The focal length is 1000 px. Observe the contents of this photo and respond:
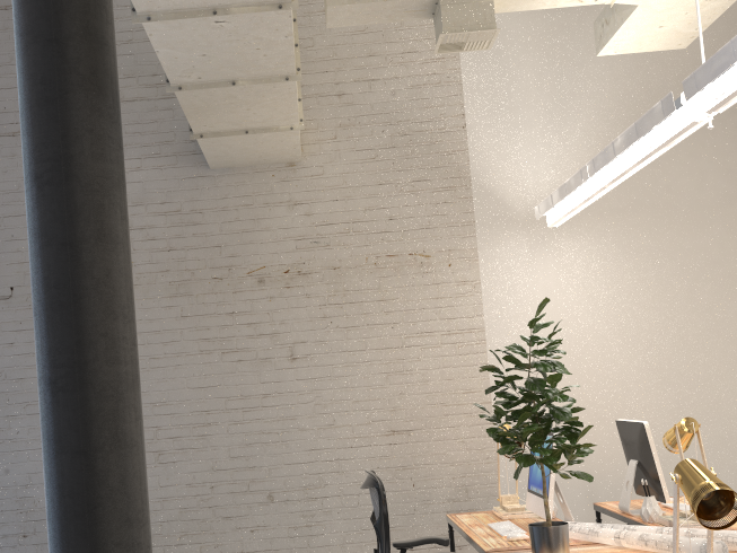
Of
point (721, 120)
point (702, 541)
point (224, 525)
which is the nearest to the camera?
point (702, 541)

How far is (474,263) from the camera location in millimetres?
6492

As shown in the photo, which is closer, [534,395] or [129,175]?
[534,395]

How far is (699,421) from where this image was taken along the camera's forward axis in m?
6.45

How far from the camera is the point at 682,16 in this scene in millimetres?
4819

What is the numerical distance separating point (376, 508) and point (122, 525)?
4.17 feet

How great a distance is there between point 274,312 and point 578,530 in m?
2.61

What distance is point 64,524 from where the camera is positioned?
4.81 metres

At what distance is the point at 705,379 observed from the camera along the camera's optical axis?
6.48 meters

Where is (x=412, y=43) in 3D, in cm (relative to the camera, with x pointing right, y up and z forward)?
(28, 151, 664)

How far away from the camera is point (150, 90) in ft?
21.4

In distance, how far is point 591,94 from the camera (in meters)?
6.66

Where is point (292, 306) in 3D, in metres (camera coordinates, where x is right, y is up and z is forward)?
(-0.49, -0.19, 6.40)

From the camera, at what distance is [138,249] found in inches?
252

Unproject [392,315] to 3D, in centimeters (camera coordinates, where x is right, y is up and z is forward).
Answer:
(15, -25, 643)

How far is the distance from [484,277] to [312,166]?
4.32 feet

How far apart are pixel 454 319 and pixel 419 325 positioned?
23 centimetres

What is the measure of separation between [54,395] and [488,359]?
279 centimetres

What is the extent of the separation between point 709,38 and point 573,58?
0.88 metres

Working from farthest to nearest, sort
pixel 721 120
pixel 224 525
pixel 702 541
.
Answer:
pixel 721 120 > pixel 224 525 > pixel 702 541

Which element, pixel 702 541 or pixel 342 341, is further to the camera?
pixel 342 341

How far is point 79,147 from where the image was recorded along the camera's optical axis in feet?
16.5

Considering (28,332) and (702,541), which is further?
(28,332)
